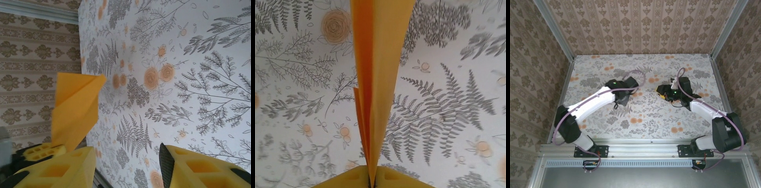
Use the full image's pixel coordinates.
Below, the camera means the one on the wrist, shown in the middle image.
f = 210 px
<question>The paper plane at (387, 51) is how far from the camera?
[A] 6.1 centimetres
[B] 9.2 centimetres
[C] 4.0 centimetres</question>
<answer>[B]</answer>
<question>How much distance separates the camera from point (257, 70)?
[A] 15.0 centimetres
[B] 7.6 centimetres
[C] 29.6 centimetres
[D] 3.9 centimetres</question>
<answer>[C]</answer>
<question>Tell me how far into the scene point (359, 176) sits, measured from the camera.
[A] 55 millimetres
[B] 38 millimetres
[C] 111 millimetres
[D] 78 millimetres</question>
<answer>[D]</answer>
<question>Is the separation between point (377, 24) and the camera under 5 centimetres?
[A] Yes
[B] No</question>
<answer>[B]</answer>
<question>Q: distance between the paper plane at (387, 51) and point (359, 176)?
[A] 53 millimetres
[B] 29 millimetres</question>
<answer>[A]</answer>
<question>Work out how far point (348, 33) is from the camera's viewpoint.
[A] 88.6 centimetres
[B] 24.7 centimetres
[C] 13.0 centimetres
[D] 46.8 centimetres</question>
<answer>[B]</answer>
